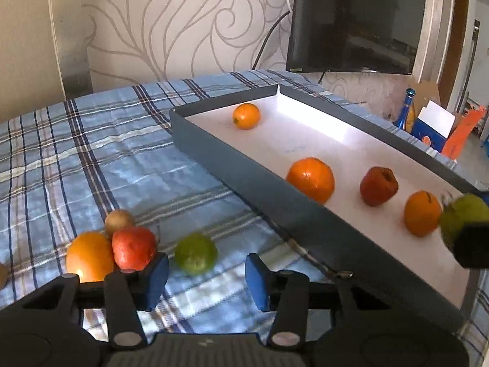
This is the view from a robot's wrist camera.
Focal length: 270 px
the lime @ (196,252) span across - 2.5 centimetres.
